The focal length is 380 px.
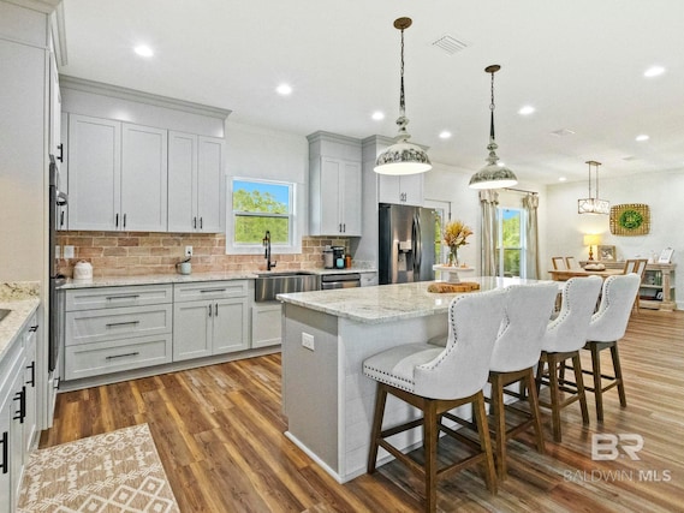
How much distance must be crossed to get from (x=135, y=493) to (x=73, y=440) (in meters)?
0.81

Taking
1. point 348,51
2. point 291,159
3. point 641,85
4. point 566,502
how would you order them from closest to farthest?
point 566,502, point 348,51, point 641,85, point 291,159

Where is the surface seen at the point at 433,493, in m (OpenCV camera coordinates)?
(0.41, 1.07, 1.75)

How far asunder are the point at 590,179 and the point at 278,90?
7637 millimetres

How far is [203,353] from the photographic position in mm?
3816

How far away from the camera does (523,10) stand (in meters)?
2.51

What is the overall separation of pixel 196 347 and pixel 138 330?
572 millimetres

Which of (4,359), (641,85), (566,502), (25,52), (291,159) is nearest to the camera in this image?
(4,359)

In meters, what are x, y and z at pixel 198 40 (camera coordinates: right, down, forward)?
(-1.06, -1.59, 2.80)

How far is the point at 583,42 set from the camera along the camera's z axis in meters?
2.90

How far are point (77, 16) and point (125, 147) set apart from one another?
1.33 m

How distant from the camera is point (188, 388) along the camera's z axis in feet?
10.7

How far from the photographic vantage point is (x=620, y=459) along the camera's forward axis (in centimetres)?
230

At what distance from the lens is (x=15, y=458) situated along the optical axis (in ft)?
5.02

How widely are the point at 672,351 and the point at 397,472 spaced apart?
4370 mm

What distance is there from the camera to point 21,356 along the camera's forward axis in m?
1.68

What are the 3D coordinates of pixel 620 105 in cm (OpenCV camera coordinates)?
(292, -159, 416)

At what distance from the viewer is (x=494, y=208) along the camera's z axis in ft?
25.7

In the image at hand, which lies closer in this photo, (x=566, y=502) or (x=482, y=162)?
(x=566, y=502)

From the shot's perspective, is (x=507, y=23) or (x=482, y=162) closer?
(x=507, y=23)

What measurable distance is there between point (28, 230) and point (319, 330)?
1853 millimetres

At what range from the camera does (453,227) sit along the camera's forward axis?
9.73ft
